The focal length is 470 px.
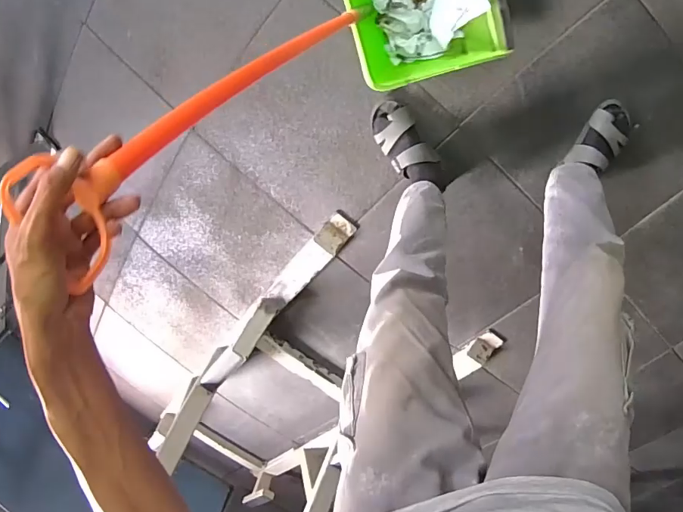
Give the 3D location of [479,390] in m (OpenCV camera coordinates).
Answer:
(0.441, 0.452, 1.455)

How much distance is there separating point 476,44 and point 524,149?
0.291 metres

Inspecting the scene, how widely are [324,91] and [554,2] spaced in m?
0.552

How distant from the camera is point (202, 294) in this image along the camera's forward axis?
1601mm

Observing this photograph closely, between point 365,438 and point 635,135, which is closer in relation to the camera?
point 365,438

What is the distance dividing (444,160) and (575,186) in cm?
33.0

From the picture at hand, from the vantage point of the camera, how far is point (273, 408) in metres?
1.864

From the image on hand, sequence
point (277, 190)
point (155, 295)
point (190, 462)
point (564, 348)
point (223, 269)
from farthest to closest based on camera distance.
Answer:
point (190, 462) → point (155, 295) → point (223, 269) → point (277, 190) → point (564, 348)

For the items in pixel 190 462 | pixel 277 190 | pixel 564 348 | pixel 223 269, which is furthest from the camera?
pixel 190 462

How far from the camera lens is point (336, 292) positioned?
4.516 ft

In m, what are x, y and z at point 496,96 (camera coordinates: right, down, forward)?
(0.330, -0.350, 0.936)

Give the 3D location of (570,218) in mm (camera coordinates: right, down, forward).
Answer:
(398, -64, 747)

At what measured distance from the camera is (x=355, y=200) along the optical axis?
119.1 cm

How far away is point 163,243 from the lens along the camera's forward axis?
1.521 m

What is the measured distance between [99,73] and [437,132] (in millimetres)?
977

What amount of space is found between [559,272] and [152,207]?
3.995 ft

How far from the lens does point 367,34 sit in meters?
0.820

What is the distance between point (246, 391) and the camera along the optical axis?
1817 millimetres

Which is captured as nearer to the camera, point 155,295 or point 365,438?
point 365,438

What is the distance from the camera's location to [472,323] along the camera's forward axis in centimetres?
132.0

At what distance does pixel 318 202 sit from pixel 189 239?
49.1cm

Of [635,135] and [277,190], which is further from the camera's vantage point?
[277,190]

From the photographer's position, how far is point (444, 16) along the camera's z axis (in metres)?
0.804
